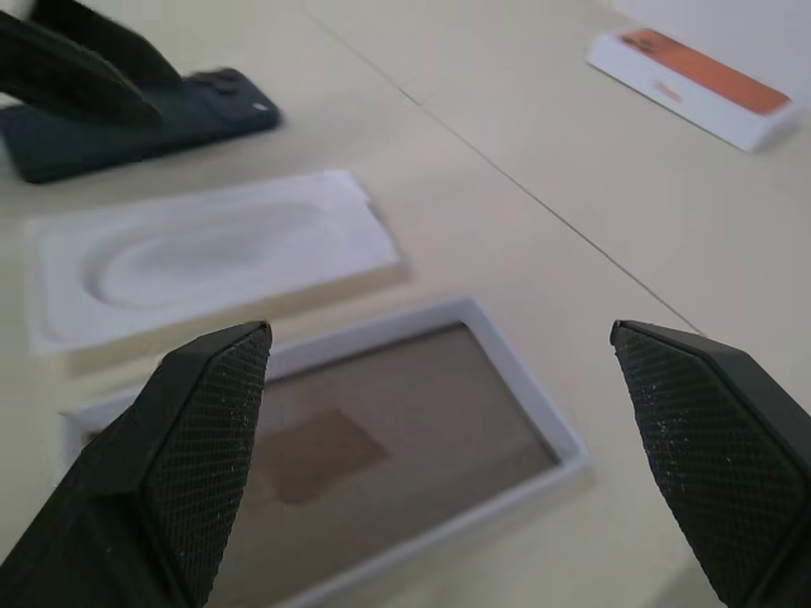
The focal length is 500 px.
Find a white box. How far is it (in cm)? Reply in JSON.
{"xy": [748, 129], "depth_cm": 42.7}
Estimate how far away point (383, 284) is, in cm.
25.2
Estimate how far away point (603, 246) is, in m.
0.310
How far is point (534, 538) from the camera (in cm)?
18.1
